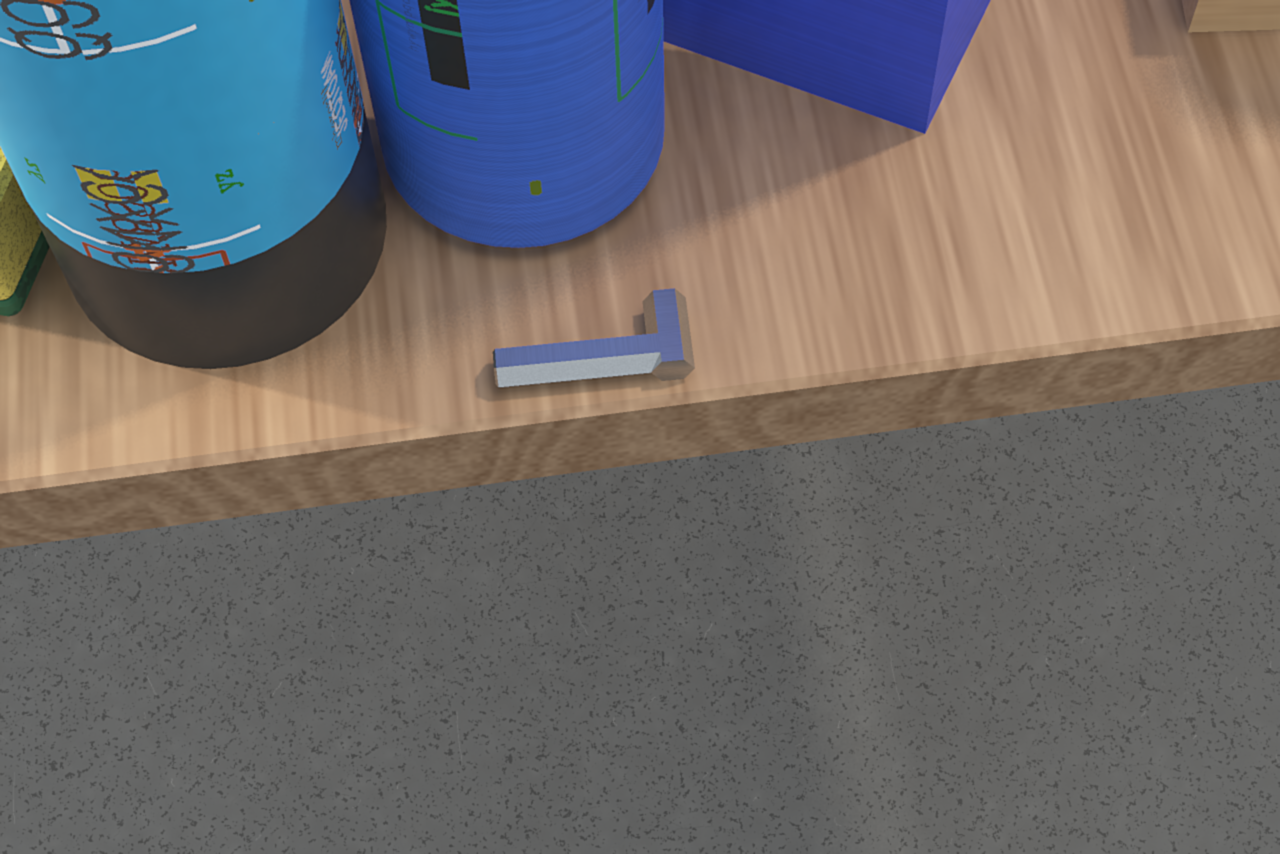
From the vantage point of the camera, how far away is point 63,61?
36.7 centimetres

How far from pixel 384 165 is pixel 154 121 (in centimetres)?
11.0

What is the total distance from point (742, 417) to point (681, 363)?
24 millimetres

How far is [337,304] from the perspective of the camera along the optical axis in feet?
1.52

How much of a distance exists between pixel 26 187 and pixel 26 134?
0.098 feet

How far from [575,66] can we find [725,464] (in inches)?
34.11

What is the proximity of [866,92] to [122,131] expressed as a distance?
18.4 cm

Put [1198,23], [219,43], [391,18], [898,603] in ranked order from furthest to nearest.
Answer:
[898,603] > [1198,23] > [391,18] > [219,43]

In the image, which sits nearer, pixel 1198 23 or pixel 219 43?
pixel 219 43

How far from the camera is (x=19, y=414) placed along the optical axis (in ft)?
1.50

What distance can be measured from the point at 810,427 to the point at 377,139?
0.12m

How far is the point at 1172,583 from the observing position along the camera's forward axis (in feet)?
4.04

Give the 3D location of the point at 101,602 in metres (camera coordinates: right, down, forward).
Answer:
(-0.326, 0.106, 1.240)

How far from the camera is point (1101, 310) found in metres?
0.47

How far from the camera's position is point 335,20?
1.347ft

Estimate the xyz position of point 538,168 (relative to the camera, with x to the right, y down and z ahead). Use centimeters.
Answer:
(-2.2, -5.6, 44.4)

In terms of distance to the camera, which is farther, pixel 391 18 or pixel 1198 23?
pixel 1198 23

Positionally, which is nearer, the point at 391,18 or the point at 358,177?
the point at 391,18

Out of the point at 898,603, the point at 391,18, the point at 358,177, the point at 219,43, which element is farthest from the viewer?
the point at 898,603

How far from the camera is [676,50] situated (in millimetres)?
504

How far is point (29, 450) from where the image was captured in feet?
1.49

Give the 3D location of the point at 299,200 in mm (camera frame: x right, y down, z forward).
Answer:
(-71, -47, 426)

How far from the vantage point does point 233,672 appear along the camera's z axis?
1216 millimetres
